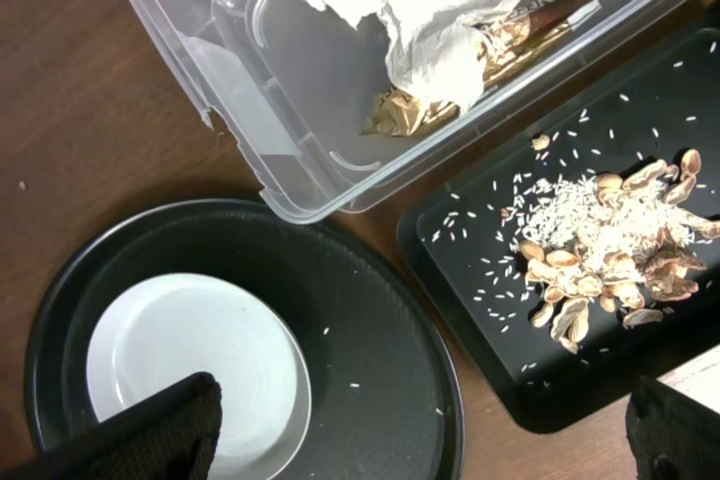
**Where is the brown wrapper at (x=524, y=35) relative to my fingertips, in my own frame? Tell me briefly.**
It's 6 cm right, 8 cm up and 23 cm forward.

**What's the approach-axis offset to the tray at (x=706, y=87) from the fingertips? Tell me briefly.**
Around 24 cm forward.

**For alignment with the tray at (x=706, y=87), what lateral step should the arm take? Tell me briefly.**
From here, 19 cm right.

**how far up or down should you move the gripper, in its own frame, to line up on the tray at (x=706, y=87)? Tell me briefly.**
Moving 4 cm up aligns it.

